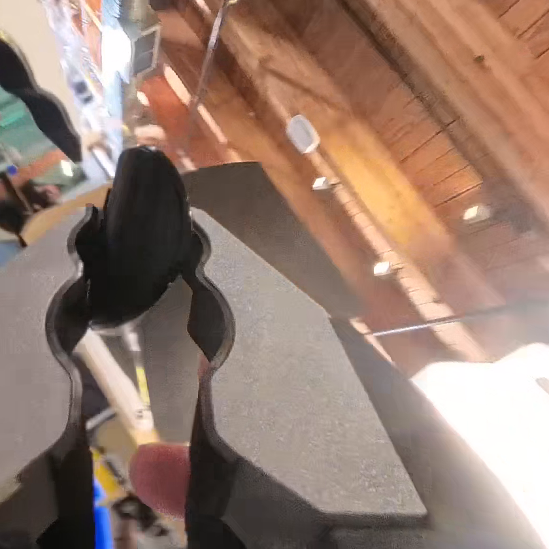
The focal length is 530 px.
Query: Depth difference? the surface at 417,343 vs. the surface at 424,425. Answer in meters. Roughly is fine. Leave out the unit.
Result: 4.73
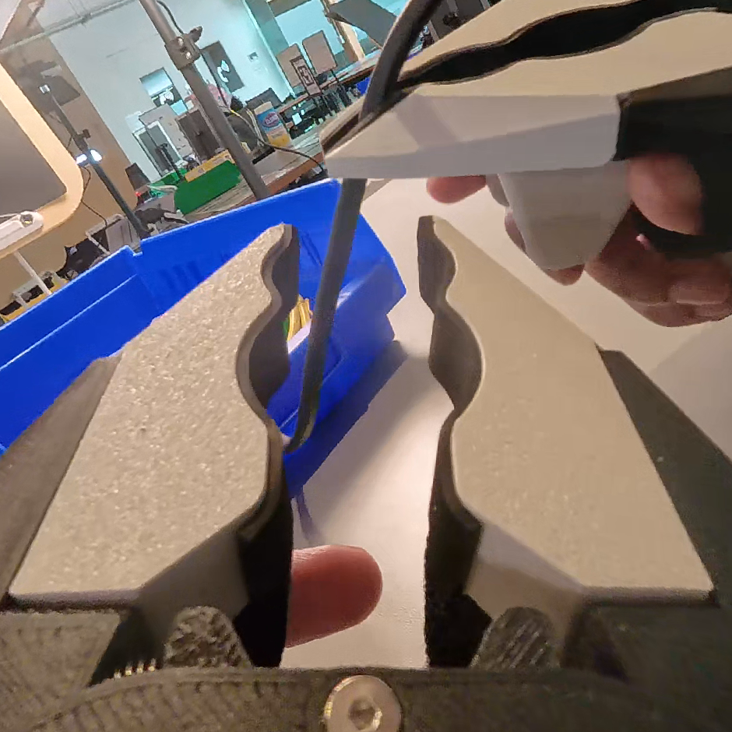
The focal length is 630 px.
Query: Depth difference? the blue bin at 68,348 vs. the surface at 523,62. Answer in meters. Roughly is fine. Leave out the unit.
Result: 0.36
